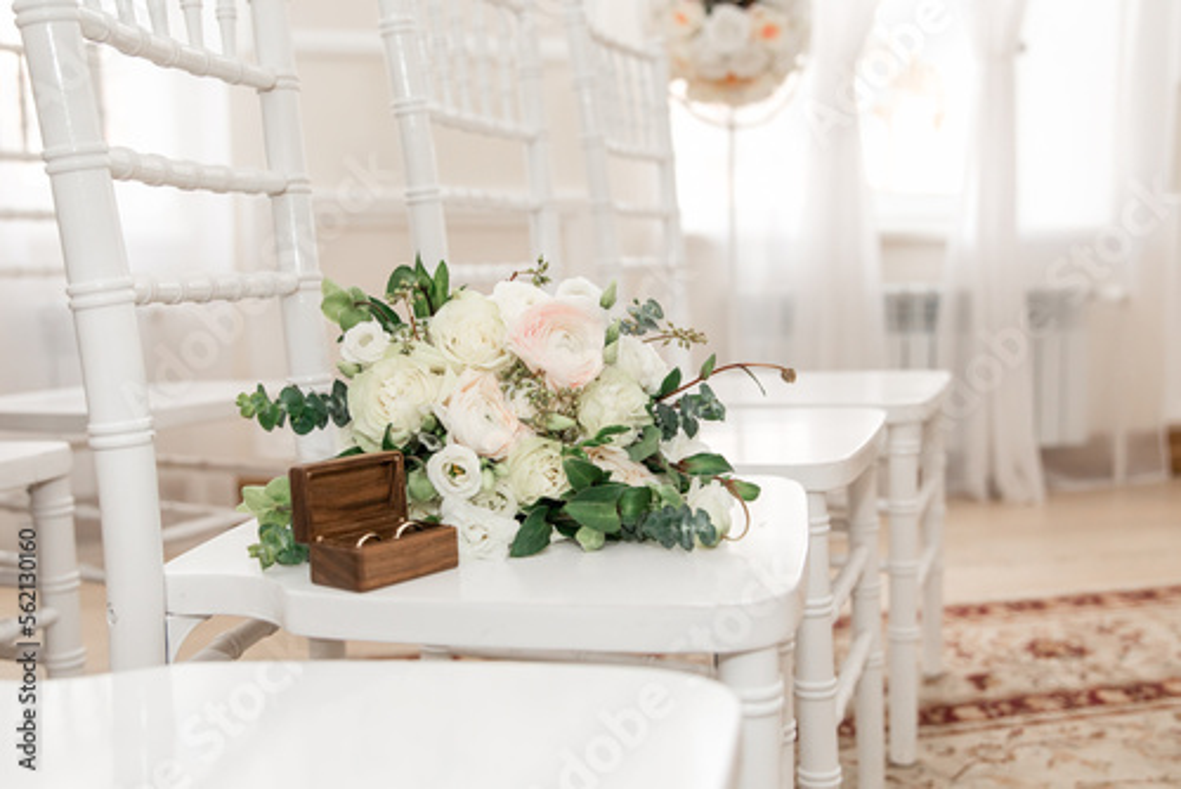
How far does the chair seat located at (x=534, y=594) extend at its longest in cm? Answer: 37.0
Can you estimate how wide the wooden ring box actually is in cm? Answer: 8.9
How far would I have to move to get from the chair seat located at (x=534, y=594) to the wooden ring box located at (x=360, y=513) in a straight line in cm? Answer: 12.8
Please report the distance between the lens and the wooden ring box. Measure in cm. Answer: 119.6
